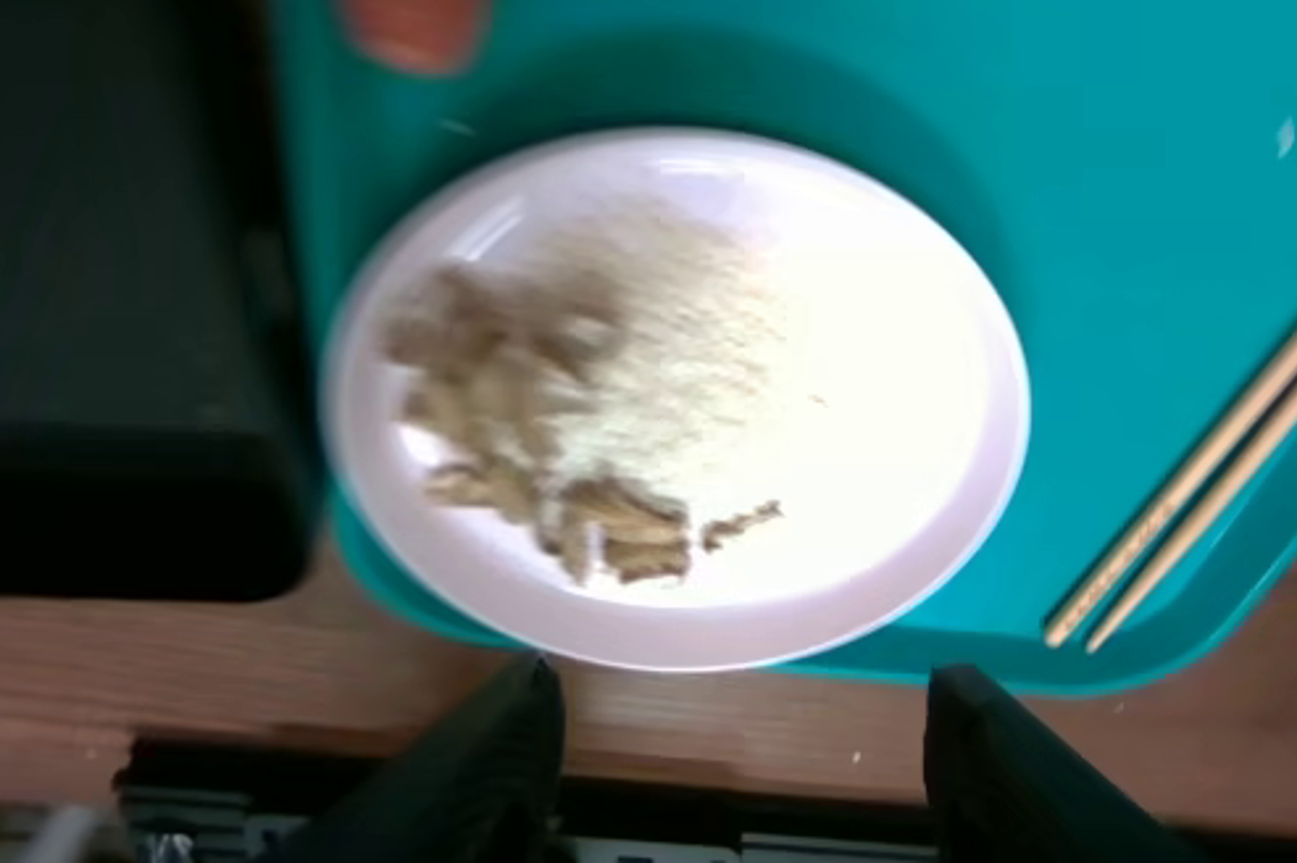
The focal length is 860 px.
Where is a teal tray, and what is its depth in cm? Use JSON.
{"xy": [1156, 96], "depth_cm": 19.9}
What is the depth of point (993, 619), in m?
0.31
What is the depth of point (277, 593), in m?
0.23
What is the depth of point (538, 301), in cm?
21.5
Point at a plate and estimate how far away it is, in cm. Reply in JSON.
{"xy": [906, 467], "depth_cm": 25.5}
